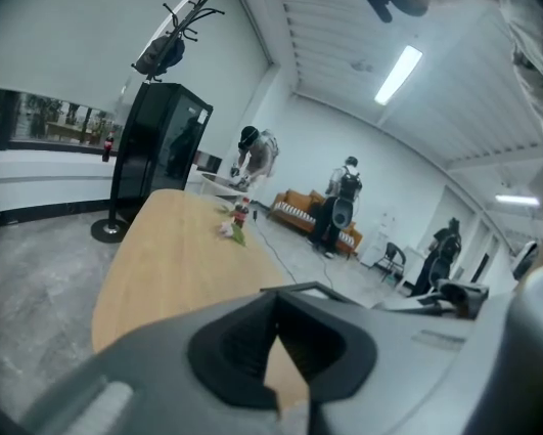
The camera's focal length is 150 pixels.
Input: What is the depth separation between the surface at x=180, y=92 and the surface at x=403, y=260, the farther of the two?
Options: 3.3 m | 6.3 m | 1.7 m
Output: 1.7 m
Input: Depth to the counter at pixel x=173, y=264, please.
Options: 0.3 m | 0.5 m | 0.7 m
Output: 0.3 m
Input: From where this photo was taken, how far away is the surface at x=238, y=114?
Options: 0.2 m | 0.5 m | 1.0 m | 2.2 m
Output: 2.2 m
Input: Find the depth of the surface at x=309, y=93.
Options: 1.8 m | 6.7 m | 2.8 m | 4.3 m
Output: 2.8 m
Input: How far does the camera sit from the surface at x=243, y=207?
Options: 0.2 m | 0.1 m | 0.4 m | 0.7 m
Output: 0.7 m
